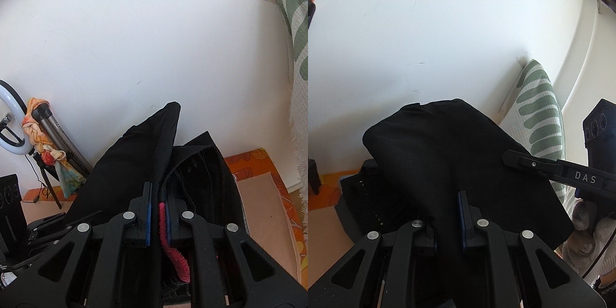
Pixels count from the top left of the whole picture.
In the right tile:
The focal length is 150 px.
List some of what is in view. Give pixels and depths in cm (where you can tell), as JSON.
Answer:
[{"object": "black pants", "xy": [452, 154]}, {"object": "white wall", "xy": [405, 47], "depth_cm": 17.5}, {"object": "green-striped curtain", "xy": [540, 113], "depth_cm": 38.8}]

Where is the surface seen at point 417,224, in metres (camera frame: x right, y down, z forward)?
(-0.026, 0.042, 0.076)

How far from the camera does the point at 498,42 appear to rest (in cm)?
27.9

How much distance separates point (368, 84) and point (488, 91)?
311 mm

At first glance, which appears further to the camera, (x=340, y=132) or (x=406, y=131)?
(x=340, y=132)

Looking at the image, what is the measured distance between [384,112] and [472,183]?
0.201 metres

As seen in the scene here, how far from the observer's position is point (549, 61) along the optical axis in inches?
19.69

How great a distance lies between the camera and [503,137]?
185 mm

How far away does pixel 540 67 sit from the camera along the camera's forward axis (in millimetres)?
363

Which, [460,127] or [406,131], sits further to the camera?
[460,127]

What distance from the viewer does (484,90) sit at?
1.216 feet

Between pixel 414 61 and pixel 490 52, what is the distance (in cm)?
19.3

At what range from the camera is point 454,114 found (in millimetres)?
214

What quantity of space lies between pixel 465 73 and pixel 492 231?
0.314 metres

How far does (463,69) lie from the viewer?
0.280 meters

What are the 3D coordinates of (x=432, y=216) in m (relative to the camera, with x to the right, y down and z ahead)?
(-0.019, 0.041, 0.088)

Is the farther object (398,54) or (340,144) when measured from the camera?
(340,144)

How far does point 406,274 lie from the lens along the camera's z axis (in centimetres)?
4.0
